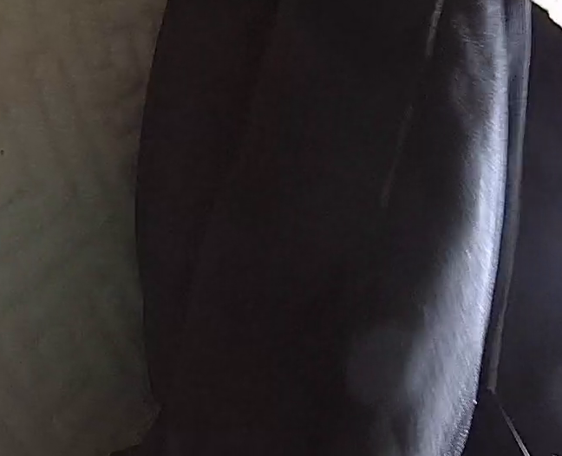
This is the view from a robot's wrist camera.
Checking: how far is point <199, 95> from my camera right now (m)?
0.11
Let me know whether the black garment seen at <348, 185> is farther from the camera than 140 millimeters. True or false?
False.
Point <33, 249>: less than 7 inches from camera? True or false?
True.
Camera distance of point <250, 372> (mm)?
78
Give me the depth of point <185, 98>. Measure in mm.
106
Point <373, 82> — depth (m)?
0.08
